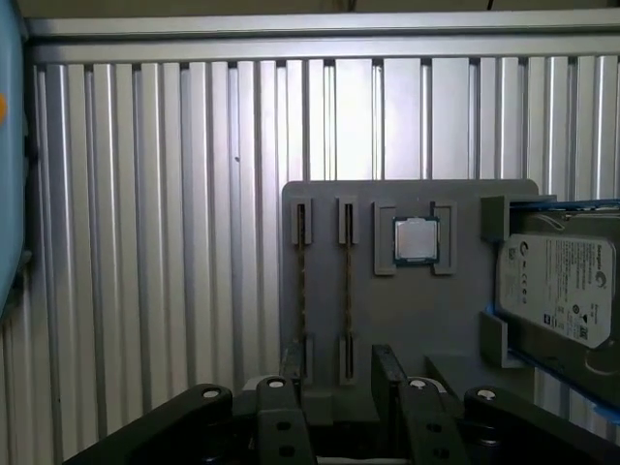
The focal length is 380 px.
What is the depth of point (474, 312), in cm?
31.0
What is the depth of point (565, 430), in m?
0.090
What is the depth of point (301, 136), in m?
0.313
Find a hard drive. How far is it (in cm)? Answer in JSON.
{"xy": [556, 290], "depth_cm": 23.1}
